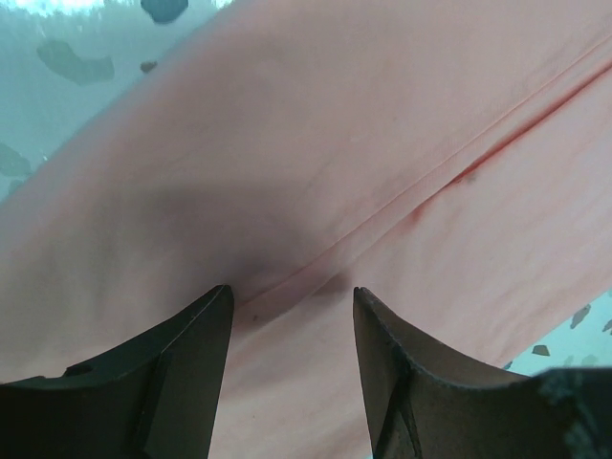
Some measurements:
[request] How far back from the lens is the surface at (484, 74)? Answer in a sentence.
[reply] The image puts the surface at (484, 74) at a depth of 14.5 centimeters.
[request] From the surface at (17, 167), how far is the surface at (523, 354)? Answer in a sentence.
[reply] The straight-line distance between the surface at (17, 167) and the surface at (523, 354) is 26.9 centimeters.
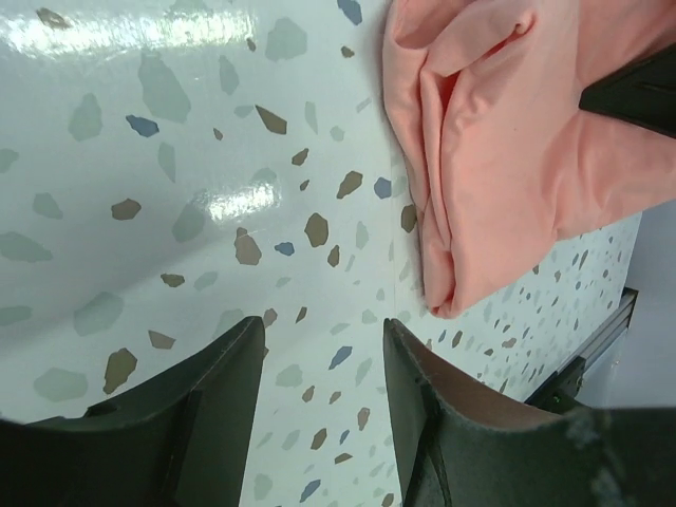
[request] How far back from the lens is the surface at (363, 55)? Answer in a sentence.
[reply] The image puts the surface at (363, 55) at a depth of 20.2 centimeters.
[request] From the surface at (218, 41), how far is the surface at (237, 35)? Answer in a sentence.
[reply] The straight-line distance between the surface at (218, 41) and the surface at (237, 35) is 0.9 centimeters.
